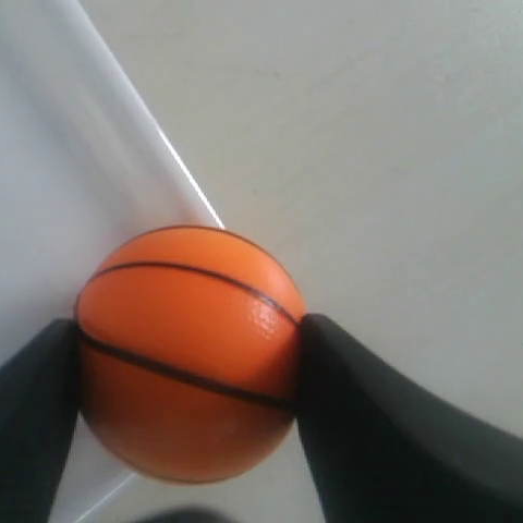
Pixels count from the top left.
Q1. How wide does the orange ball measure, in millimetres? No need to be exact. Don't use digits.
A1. Forty-four millimetres

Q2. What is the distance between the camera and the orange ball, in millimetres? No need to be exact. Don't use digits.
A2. One hundred three millimetres

